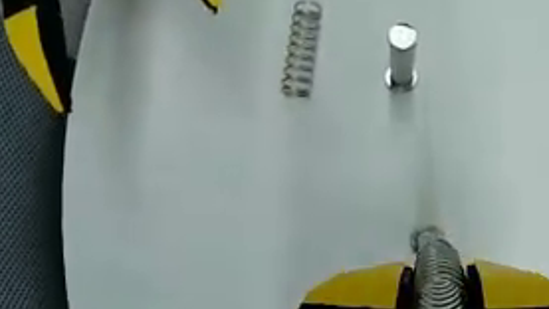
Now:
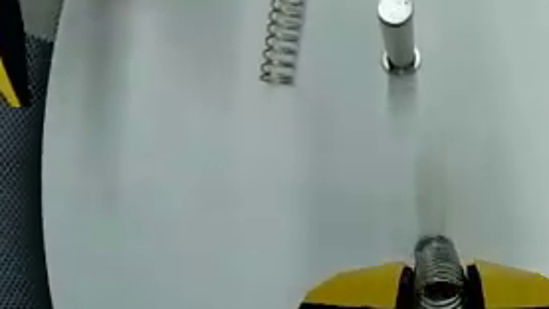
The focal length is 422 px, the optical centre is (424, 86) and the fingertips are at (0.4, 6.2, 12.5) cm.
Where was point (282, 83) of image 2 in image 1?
[299, 96]
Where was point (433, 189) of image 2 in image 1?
[430, 195]
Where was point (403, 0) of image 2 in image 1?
[409, 29]
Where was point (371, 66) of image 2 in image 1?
[375, 83]
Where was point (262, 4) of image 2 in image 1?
[282, 28]
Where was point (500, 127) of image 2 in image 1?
[485, 138]
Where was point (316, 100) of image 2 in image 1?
[327, 112]
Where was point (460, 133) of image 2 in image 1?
[454, 144]
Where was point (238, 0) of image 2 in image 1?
[259, 23]
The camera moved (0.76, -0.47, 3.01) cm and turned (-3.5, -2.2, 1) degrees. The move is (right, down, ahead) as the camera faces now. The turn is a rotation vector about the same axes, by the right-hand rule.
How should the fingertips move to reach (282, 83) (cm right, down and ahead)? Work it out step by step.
In image 1: (299, 96)
Lens distortion: small
Without the rotation = (299, 96) rotated by (3.5, 2.2, -1) degrees = (316, 72)
Shift in x = 316 - 282 = 34 px
Pixels from centre = 316 - 424 = -108 px
Depth = (focal length · move right - pixels from centre · move ahead) / shift = (422 · 0.76 - (-108) · 3.01) / 34 = (320.72 - (-325.08)) / 34 = 645.8 / 34 = 19.0 cm
Right of the camera ≈ -6.7 cm
Down from the camera ≈ -0.1 cm
From the fingertips = (right, down, depth) - fingertips = (-6.7, -0.1, 19.0) - (0.4, 6.2, 12.5) = (-7.1, -6.3, 6.5) cm
Would closing now pinch that exact spot? no
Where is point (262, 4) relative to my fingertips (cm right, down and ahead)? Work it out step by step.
In image 1: (282, 28)
Lens distortion: too large to triangulate
Estimated depth ≈ 19.2 cm
Right of the camera ≈ -7.9 cm
Down from the camera ≈ -4.0 cm
From the fingertips = (right, down, depth) - fingertips = (-7.9, -4.0, 19.2) - (0.4, 6.2, 12.5) = (-8.3, -10.2, 6.7) cm
Would closing now pinch that exact spot? no
